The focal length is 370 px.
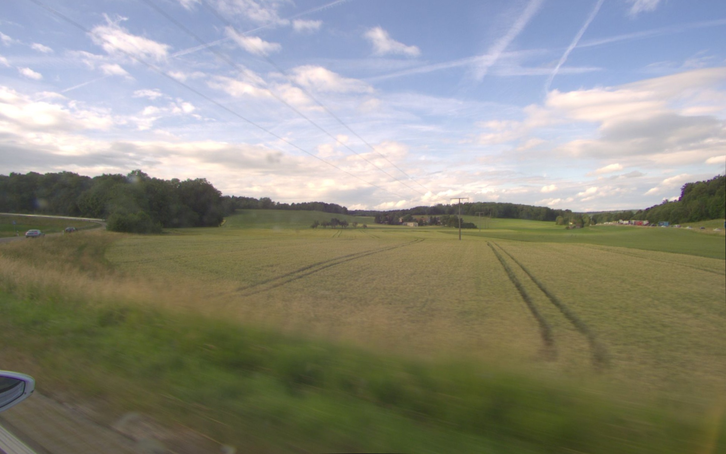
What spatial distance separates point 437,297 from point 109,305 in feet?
71.1

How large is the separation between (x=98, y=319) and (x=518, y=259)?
167ft

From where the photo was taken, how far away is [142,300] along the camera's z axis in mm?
6335

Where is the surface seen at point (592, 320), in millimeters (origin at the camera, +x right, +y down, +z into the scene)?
(12540, 4542, 20316)

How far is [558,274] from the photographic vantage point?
3632 centimetres

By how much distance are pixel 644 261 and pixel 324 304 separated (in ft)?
155

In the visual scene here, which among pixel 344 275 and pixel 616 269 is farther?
pixel 616 269

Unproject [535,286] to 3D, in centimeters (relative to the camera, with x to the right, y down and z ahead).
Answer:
(1393, 406, 3006)

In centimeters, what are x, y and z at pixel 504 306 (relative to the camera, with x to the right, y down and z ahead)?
(875, 435, 2308)

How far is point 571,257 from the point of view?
190ft

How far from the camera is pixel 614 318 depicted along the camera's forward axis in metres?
20.5

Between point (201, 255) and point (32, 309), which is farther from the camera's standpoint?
point (201, 255)

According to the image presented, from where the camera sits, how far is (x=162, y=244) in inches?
2607

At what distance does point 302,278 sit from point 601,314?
22.9 meters

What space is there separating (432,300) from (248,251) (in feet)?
129

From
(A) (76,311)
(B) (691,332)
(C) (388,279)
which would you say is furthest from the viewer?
(C) (388,279)

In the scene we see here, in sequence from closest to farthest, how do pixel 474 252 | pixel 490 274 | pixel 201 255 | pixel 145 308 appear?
pixel 145 308 < pixel 490 274 < pixel 201 255 < pixel 474 252

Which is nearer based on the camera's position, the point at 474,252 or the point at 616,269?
the point at 616,269

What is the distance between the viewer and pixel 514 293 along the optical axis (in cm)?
2699

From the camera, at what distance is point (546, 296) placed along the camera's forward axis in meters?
26.5

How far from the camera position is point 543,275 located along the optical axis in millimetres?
36076

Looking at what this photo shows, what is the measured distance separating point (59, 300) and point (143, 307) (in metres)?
4.12

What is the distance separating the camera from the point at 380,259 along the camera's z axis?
48.8m
